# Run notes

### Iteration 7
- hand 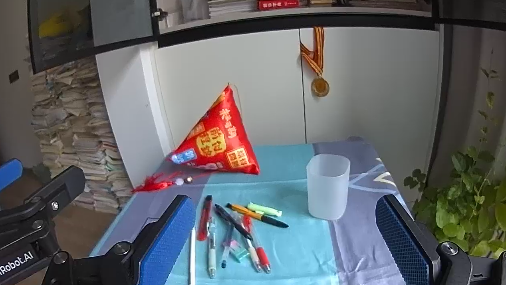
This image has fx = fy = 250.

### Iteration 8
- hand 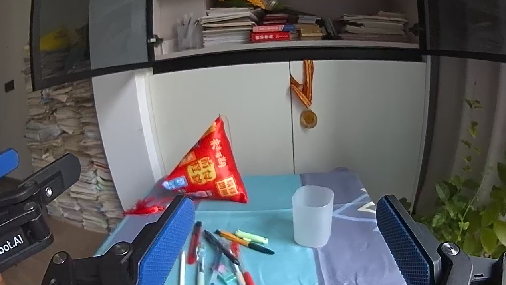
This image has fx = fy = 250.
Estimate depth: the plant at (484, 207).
About 0.475 meters.
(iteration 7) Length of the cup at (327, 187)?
About 0.114 meters.
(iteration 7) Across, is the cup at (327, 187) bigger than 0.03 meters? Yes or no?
Yes.
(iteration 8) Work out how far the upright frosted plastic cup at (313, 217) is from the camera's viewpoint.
About 0.382 meters.
